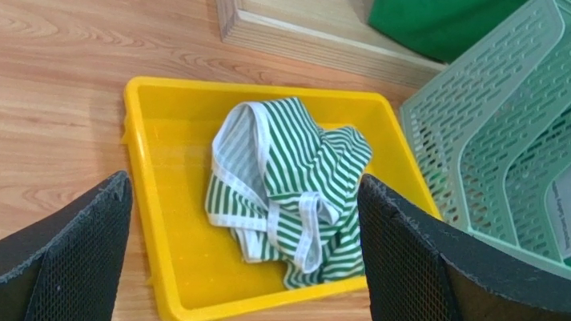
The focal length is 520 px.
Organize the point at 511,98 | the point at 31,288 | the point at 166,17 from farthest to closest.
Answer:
the point at 511,98
the point at 166,17
the point at 31,288

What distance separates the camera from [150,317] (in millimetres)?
477

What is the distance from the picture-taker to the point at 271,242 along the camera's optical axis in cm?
54.4

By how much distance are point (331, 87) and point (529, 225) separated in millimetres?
336

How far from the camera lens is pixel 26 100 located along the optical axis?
19.99 inches

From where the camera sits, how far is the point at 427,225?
10.6cm

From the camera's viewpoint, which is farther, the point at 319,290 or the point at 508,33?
the point at 508,33

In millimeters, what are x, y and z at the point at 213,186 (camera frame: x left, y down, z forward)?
(75, 26, 535)

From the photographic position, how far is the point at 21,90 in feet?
1.673

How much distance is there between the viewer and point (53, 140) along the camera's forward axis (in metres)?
0.504

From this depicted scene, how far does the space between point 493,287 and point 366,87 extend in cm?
76.4

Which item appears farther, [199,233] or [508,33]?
[508,33]

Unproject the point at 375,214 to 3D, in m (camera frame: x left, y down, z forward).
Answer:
(-0.022, 0.013, 0.130)

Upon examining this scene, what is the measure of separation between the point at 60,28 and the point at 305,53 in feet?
1.121

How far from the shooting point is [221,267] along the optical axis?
1.761 feet

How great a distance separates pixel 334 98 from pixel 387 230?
568 mm

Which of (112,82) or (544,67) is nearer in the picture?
(112,82)

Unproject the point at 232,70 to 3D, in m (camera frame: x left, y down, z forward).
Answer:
(0.072, -0.122, 0.687)

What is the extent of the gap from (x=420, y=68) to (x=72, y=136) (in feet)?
1.848

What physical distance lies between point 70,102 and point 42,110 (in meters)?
0.031

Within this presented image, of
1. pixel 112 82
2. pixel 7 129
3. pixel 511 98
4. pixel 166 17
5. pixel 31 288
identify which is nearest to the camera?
pixel 31 288

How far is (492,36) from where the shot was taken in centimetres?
70.7

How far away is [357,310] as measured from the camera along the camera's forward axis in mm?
607
